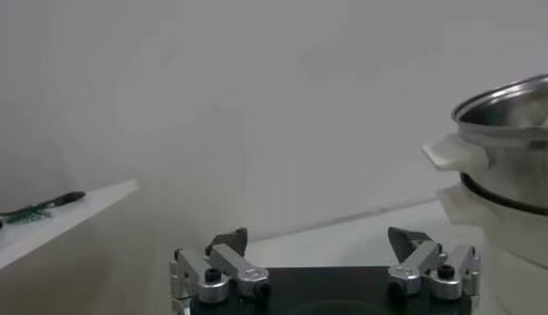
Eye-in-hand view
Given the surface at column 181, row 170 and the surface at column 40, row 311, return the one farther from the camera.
Of the surface at column 181, row 170 and the surface at column 40, row 311, the one farther from the camera is the surface at column 40, row 311.
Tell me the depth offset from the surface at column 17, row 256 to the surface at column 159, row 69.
The depth of the surface at column 159, row 69 exceeds that of the surface at column 17, row 256 by 0.253 meters.
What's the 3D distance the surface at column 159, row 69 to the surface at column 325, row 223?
The surface at column 159, row 69 and the surface at column 325, row 223 are 0.455 meters apart.
